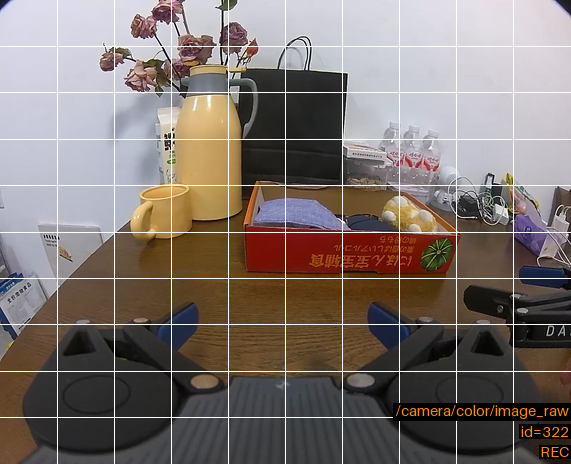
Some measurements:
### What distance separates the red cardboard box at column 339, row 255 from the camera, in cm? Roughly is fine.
36 cm

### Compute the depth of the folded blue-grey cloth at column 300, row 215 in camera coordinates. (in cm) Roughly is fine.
37 cm

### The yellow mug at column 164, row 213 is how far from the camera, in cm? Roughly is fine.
43 cm

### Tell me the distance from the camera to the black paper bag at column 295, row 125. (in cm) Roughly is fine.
59 cm

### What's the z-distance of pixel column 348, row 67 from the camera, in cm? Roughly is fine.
61 cm

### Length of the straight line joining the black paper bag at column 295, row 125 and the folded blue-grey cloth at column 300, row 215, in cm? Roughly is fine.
31 cm

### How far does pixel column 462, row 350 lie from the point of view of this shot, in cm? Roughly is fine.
6 cm

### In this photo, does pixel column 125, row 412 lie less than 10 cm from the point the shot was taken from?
Yep

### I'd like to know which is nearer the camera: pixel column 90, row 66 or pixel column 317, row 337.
Pixel column 317, row 337

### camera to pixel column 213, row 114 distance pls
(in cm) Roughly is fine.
45 cm

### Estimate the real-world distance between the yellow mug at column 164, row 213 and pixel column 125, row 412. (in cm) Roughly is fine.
43 cm

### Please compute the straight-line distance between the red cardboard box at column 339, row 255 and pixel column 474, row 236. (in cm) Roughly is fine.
44 cm

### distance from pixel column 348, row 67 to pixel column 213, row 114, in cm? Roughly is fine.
42 cm

